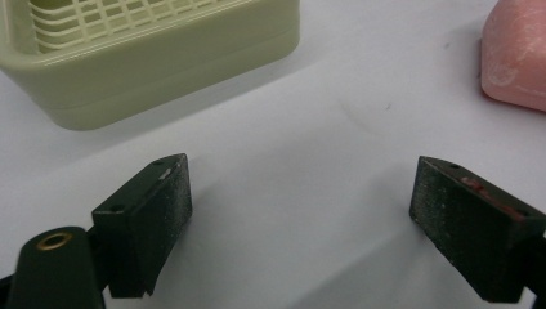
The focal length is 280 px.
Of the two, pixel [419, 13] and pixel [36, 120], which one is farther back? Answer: Pixel [419, 13].
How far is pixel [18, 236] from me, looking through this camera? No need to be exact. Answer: 96 mm.
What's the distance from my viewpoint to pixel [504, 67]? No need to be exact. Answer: 109 mm.
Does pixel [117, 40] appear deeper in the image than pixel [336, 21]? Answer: No.
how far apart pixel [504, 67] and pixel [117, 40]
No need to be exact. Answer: 146 mm.
